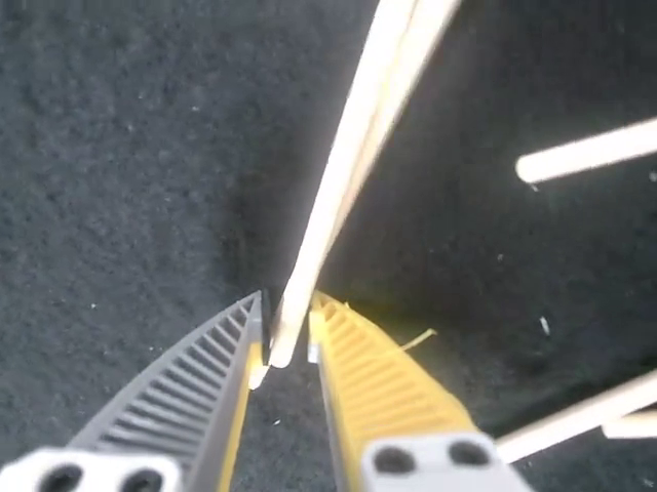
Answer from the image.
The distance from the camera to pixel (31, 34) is 0.113 m.
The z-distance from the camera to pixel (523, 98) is 0.101 m.
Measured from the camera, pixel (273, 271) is 0.118 m away.
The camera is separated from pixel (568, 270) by 0.109 m.
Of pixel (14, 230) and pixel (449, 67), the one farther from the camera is pixel (14, 230).
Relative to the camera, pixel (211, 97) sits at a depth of 0.108 m.
